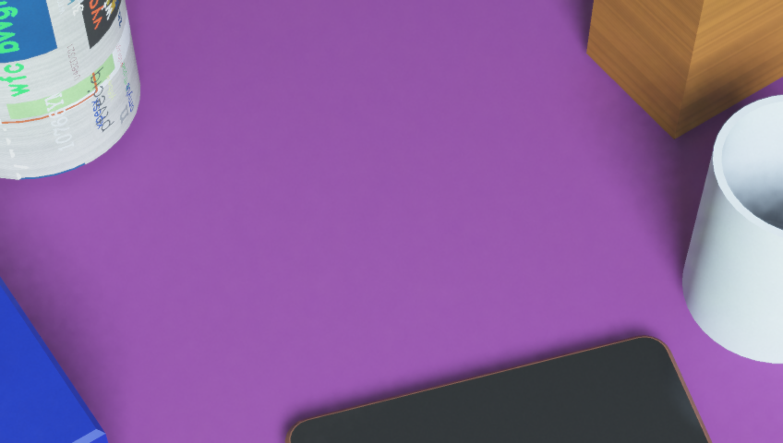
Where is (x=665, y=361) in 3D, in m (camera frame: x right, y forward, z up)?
(0.101, 0.617, -0.052)

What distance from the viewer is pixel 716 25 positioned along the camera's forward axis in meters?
0.64

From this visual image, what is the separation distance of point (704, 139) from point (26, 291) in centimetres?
28.0

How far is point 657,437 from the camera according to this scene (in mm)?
599

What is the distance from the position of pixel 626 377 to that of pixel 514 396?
4.2cm

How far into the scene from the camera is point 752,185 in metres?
0.64

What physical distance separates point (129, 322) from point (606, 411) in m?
0.18

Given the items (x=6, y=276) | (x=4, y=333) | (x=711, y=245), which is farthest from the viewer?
(x=6, y=276)

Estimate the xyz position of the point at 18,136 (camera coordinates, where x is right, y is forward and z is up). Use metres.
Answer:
(-0.145, 0.648, 0.033)

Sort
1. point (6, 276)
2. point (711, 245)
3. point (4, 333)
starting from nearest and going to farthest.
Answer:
point (4, 333)
point (711, 245)
point (6, 276)

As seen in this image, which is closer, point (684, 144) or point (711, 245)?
point (711, 245)

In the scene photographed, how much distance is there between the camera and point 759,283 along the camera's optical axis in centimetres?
59.1

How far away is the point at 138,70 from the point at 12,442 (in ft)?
0.72

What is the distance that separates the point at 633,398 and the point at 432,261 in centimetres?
9.8

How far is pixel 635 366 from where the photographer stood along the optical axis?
2.021 feet

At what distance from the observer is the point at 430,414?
604 millimetres

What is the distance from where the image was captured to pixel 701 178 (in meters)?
0.68

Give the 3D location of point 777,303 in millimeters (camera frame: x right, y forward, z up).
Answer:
(137, 596, -29)

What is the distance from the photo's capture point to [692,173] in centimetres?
68.0

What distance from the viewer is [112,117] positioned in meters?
0.67

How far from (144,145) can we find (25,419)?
175 millimetres
